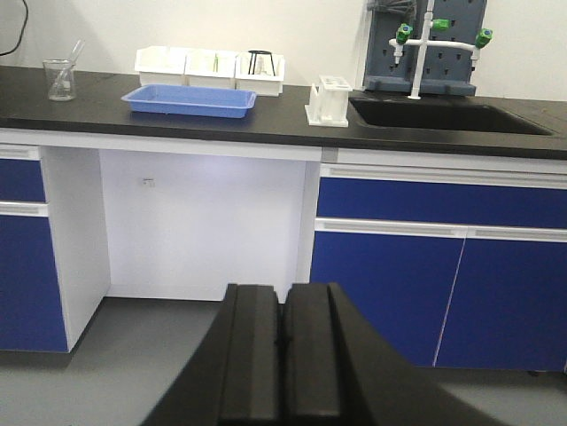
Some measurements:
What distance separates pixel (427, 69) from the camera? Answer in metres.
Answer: 1.640 metres
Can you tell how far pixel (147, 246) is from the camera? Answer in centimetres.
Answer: 152.8 centimetres
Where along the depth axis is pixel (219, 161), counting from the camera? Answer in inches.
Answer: 55.8 inches
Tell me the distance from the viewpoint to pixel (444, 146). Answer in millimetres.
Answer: 1011 millimetres
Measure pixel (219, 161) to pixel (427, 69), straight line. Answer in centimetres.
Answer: 85.5 centimetres
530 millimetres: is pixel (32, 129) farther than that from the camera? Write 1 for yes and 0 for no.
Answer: 1
